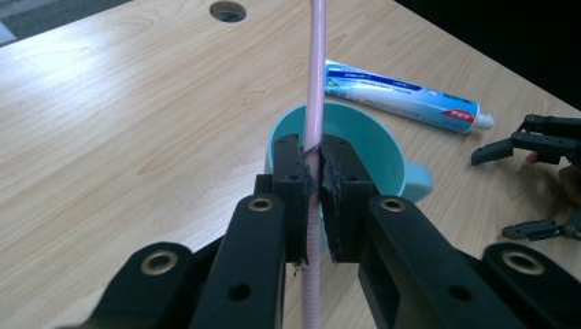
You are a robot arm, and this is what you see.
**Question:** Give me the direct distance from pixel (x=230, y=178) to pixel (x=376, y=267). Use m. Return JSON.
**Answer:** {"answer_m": 0.209}

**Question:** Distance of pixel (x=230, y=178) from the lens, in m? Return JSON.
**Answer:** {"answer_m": 0.272}

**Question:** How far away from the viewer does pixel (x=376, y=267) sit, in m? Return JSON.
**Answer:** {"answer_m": 0.077}

